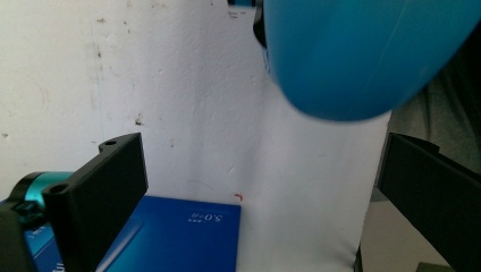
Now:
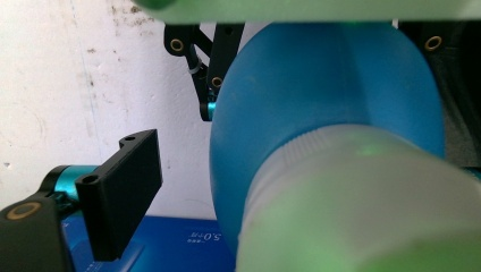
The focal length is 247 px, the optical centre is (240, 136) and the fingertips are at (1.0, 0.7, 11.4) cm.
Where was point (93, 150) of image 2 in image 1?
[96, 124]
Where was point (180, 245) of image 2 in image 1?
[180, 225]
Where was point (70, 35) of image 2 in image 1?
[81, 4]
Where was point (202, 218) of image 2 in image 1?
[203, 200]
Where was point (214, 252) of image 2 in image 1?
[215, 232]
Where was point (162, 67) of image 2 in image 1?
[173, 41]
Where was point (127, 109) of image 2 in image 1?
[134, 83]
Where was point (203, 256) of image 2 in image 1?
[204, 235]
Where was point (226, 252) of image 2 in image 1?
[227, 232]
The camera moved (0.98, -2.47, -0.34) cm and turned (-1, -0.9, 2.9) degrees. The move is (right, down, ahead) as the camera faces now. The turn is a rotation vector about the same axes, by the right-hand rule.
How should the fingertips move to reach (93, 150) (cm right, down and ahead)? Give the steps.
Match in image 1: (96, 124)
Lens distortion: small
Corrected for the turn = (96, 124) rotated by (1, 0.9, -2.9) degrees = (101, 127)
Shift in y = 127 - 150 = -23 px
Pixels from centre = 127 - 136 = -9 px
Depth = (focal length * move down - pixels from centre * move ahead) / shift = (247 * (-2.47) - (-9) * (-0.34)) / (-23) = (-610.09 - 3.06) / (-23) = -613.15 / (-23) = 26.7 cm
Right of the camera = (x - centre x) * depth / focal length = (93 - 240) * 26.7 / 247 = -15.9 cm
Down from the camera = (y - centre y) * depth / focal length = (150 - 136) * 26.7 / 247 = 1.5 cm
From the fingertips = (right, down, depth) - fingertips = (-15.9, 1.5, 26.7) - (1.0, 0.7, 11.4) = (-16.9, 0.8, 15.3) cm
Between the fingers? no
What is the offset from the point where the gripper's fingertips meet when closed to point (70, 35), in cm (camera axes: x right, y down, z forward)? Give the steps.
Match in image 1: (81, 4)
Lens distortion: small
Corrected for the turn = (81, 4) rotated by (1, 0.9, -2.9) degrees = (78, 8)
Shift in y = 8 - 35 = -27 px
Pixels from centre = 8 - 136 = -128 px
Depth = (focal length * move down - pixels from centre * move ahead) / shift = (247 * (-2.47) - (-128) * (-0.34)) / (-27) = (-610.09 - 43.52) / (-27) = -653.61 / (-27) = 24.2 cm
Right of the camera ≈ -16.8 cm
Down from the camera ≈ -10.0 cm
From the fingertips = (right, down, depth) - fingertips = (-16.8, -10.0, 24.2) - (1.0, 0.7, 11.4) = (-17.8, -10.7, 12.8) cm
Between the fingers? no
